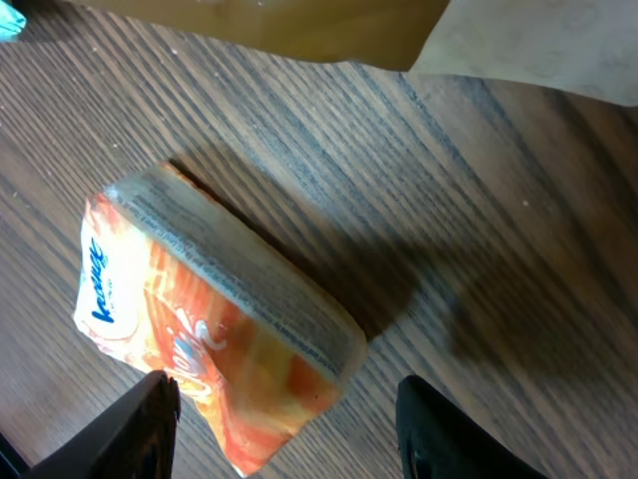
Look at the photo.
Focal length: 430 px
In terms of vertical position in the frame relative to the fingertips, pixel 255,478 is further down.
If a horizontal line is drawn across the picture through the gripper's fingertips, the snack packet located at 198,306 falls above it.
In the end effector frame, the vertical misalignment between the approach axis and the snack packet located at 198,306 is 2 centimetres up.
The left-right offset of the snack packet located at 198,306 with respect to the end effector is 2 centimetres left.
